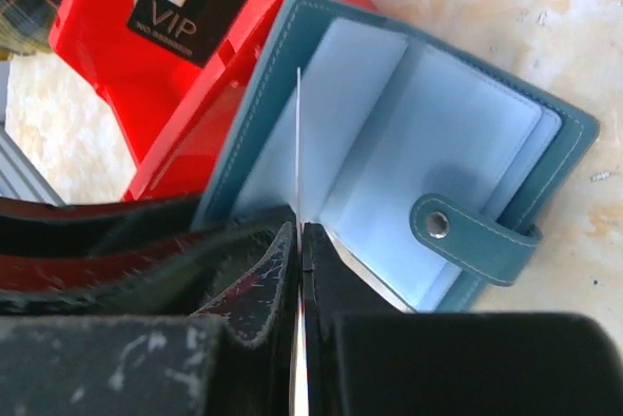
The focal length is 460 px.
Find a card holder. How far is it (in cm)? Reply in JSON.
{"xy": [443, 148], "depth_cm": 16.8}
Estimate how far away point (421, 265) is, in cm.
18.0
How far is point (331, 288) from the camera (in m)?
0.090
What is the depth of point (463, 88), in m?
0.161
